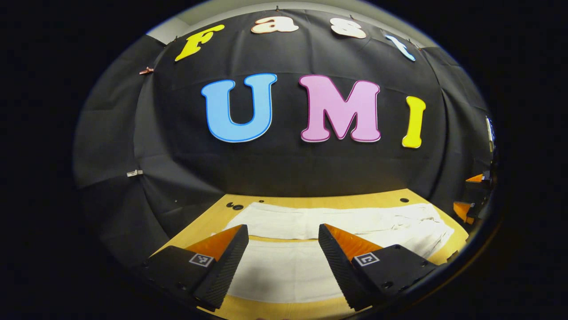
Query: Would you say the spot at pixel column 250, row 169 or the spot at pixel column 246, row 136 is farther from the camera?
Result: The spot at pixel column 250, row 169.
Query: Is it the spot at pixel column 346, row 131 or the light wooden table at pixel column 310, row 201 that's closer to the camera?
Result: The spot at pixel column 346, row 131.
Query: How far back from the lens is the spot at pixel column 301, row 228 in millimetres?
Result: About 453 millimetres.
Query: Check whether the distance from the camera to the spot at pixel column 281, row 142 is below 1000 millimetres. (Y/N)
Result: Y.
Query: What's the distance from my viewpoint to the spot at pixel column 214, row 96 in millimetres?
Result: About 495 millimetres.
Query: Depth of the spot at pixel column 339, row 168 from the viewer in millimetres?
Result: About 578 millimetres.
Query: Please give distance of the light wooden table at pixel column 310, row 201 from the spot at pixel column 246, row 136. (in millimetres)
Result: About 450 millimetres.
